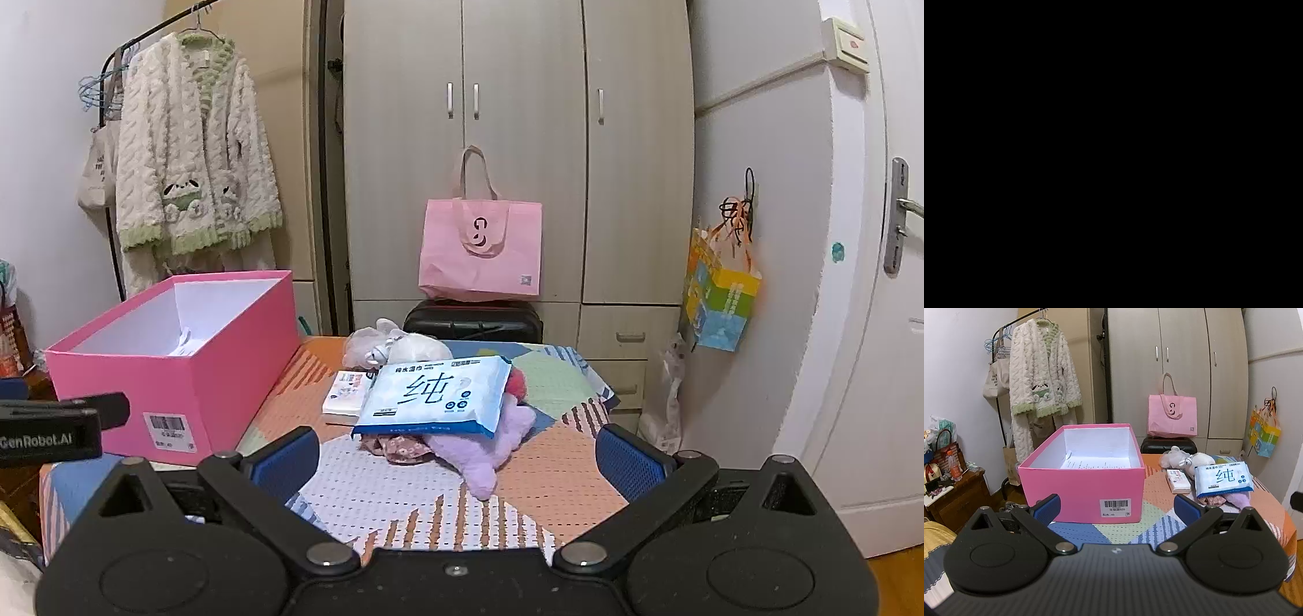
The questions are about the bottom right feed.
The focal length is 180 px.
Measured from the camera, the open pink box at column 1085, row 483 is 25.9 centimeters away.
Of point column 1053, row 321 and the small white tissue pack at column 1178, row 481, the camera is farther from point column 1053, row 321.
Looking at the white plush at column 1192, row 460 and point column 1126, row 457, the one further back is point column 1126, row 457.
